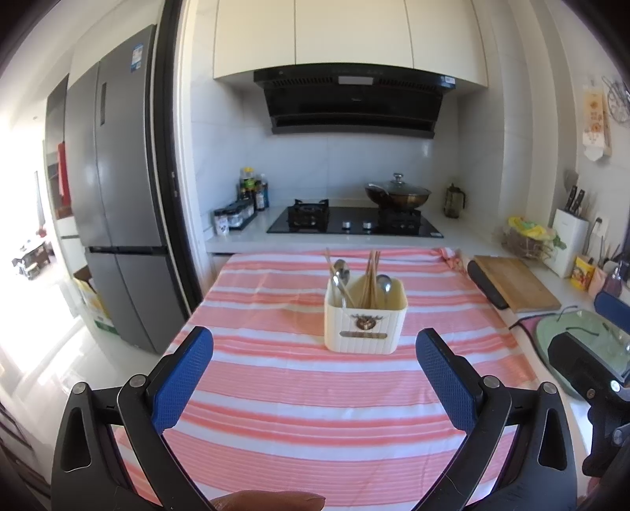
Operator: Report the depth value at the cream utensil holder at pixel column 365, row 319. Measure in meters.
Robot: Around 0.435 meters.
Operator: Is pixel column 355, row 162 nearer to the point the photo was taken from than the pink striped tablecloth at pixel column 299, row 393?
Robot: No.
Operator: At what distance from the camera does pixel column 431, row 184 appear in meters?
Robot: Around 1.255 meters.
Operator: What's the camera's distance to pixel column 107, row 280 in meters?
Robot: Around 1.078 meters.
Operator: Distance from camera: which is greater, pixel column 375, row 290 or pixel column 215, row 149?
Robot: Pixel column 215, row 149.
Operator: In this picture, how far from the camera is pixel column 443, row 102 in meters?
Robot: Around 1.030 meters.
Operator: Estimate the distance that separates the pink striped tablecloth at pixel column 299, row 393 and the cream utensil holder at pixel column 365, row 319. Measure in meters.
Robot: Around 0.185 meters.
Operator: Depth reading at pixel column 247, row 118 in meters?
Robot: Around 1.205 meters.
